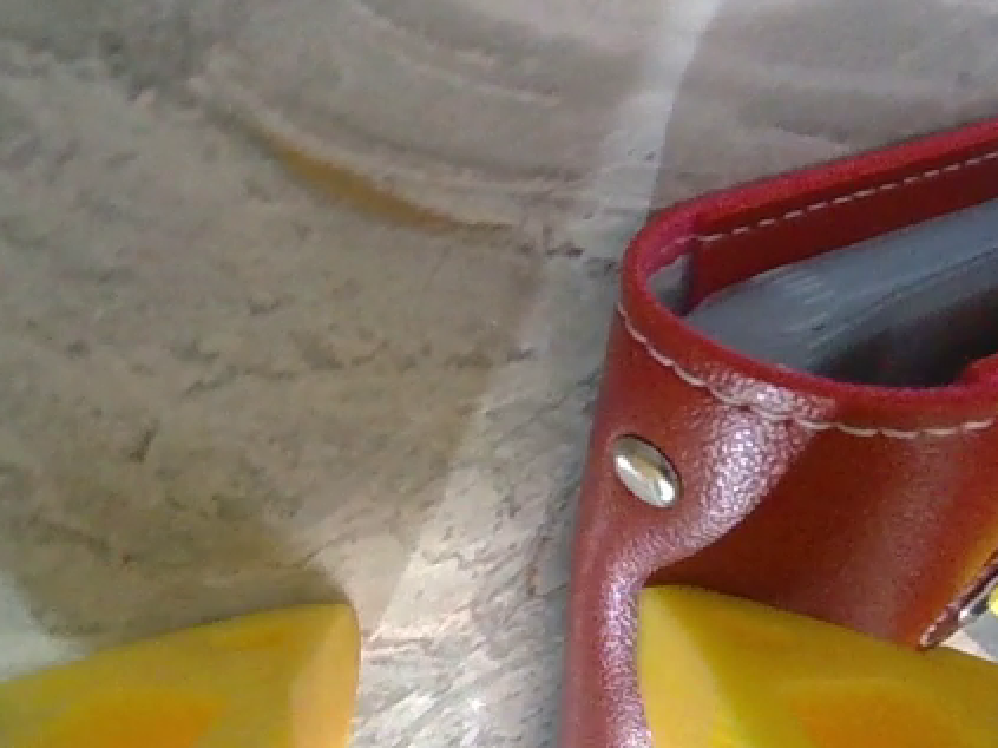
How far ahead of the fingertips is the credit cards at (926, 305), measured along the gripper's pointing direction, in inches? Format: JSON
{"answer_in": 0.2}

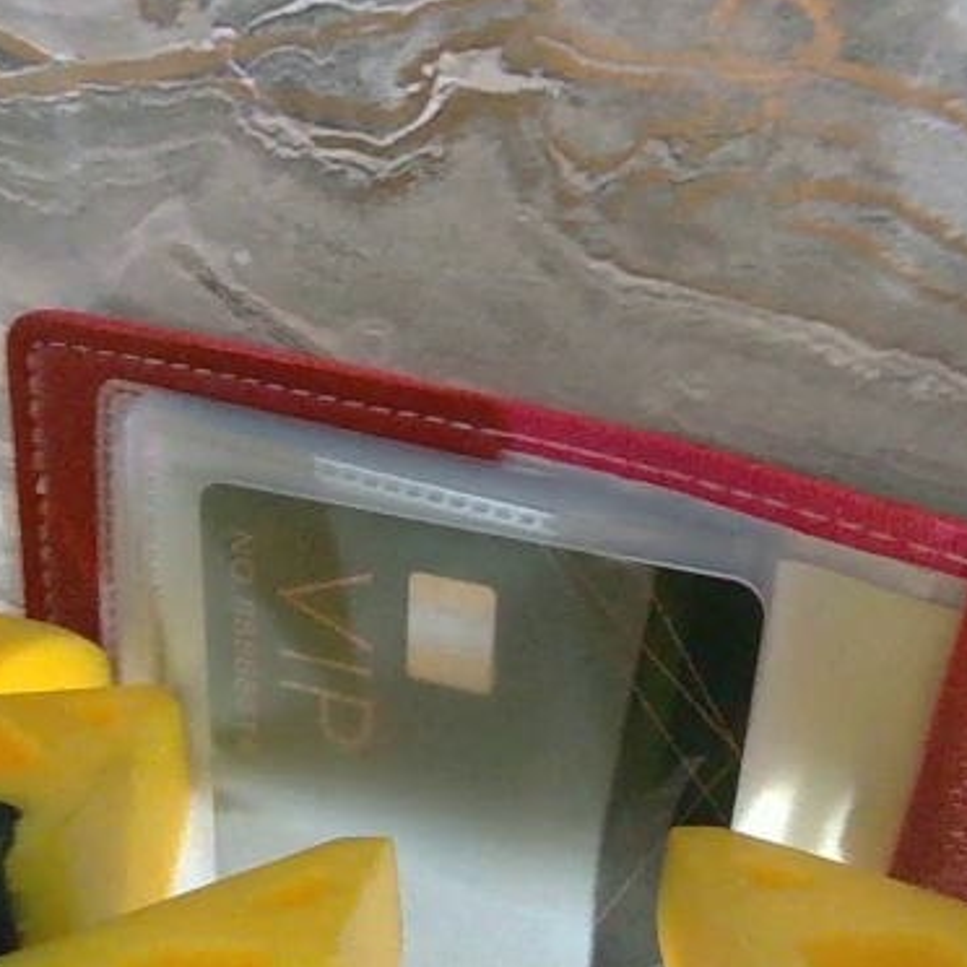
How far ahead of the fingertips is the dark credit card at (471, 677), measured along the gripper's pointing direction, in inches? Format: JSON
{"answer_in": 0.5}

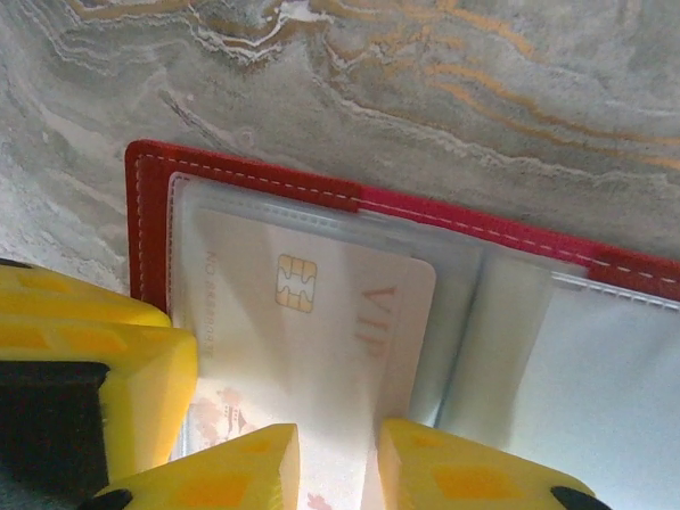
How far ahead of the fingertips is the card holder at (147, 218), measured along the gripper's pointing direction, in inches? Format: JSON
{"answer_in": 1.4}

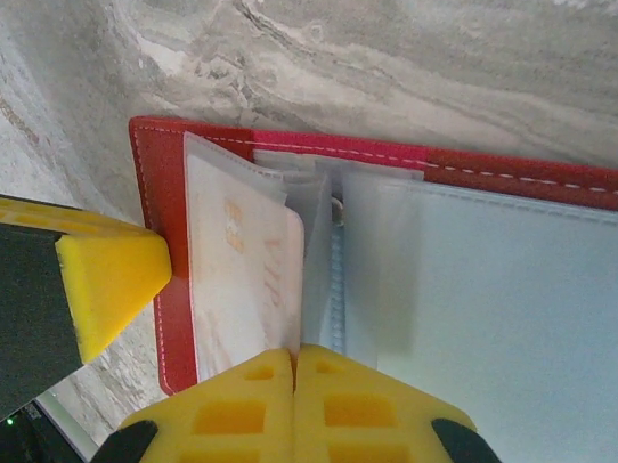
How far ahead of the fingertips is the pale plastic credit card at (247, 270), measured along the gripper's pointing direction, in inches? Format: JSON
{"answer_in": 0.7}

